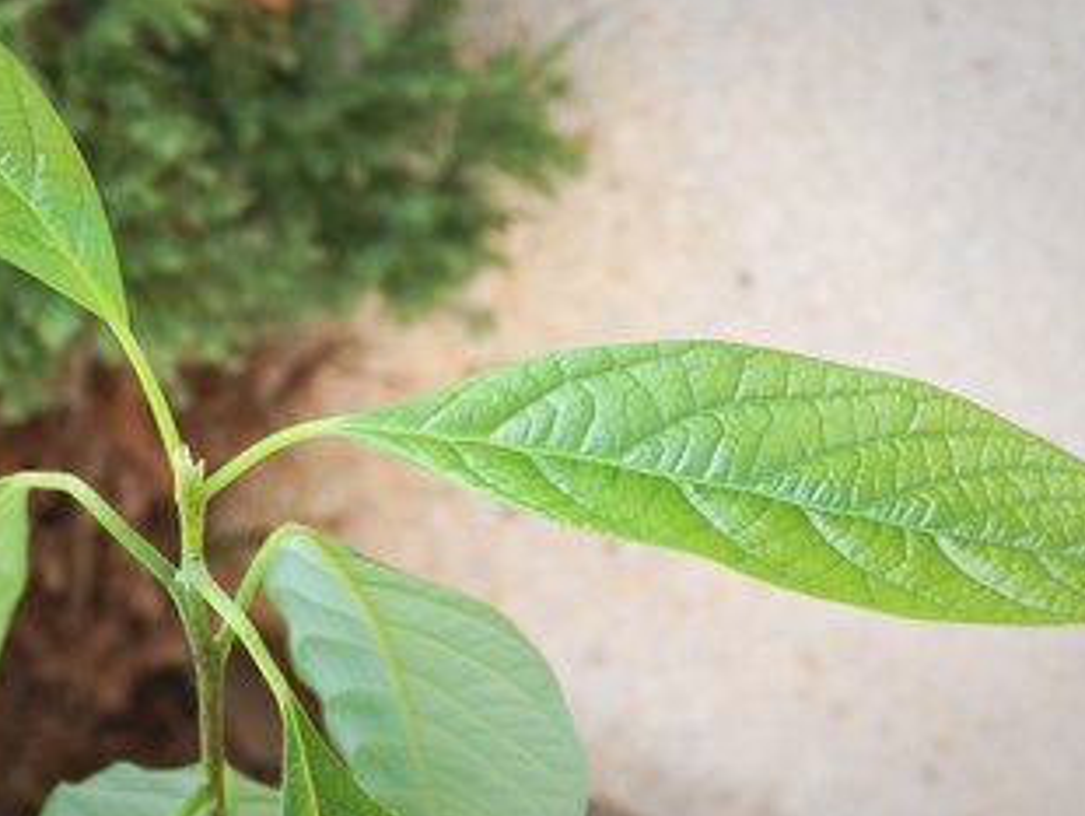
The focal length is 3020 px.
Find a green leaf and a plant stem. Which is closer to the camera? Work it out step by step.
Green leaf: at (806, 478), depth: about 42.4 cm
Plant stem: at (103, 520), depth: about 47.2 cm
Compare the depths: 42.4 < 47.2
Closer to the camera: green leaf
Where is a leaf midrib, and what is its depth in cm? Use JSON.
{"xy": [761, 495], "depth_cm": 42.4}
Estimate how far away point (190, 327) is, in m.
0.812
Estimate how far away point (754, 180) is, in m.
0.789
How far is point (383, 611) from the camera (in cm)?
52.7
